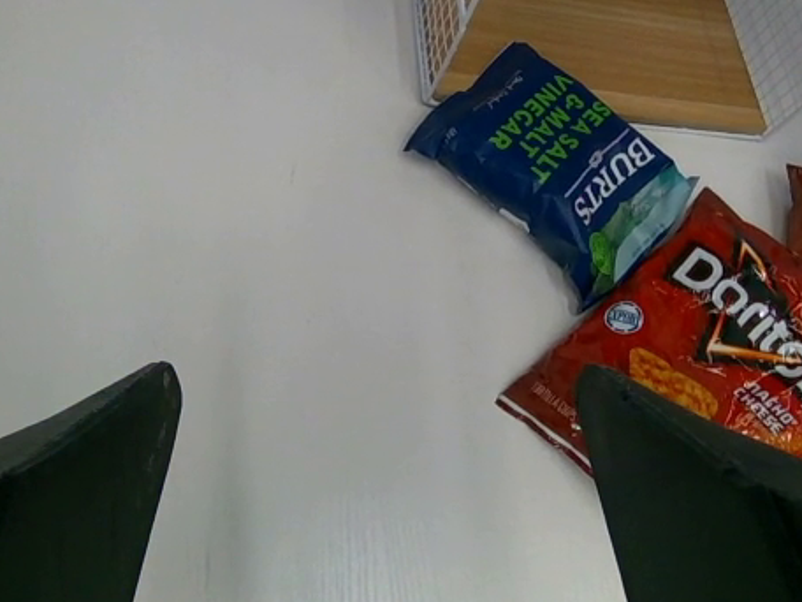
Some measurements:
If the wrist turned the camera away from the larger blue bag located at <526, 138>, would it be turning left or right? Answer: Left.
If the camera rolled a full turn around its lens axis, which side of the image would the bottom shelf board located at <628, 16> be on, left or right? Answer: Right.
